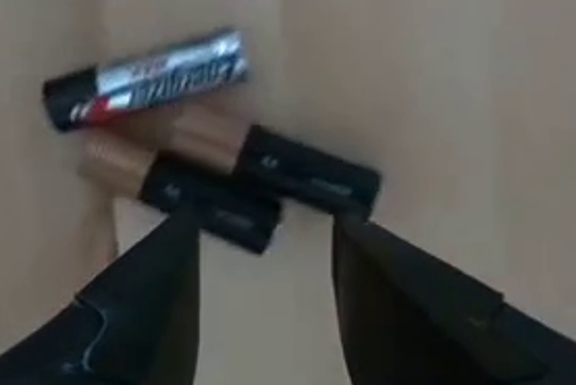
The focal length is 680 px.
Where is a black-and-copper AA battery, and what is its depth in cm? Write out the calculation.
Position in the image: (144, 175)
Edge pixels: (85, 148), (272, 228)
Size in pixels = √((272 - 85)² + (228 - 148)²) = 203 px
Actual size ≈ 4.9 cm
Depth = focal length · actual size / size in pixels = 680 · 4.9 / 203 = 16.4 cm
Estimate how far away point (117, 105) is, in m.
0.161
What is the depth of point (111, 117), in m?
0.164
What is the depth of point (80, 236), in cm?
17.3
